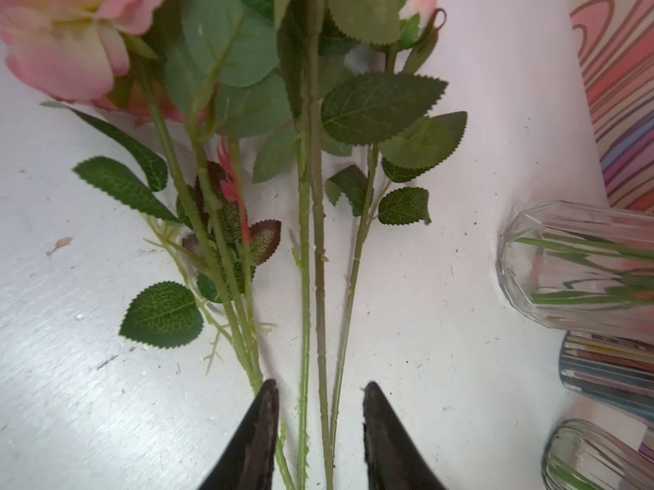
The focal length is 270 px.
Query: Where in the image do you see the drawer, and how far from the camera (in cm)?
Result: not found
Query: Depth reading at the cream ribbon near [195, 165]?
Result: not in view
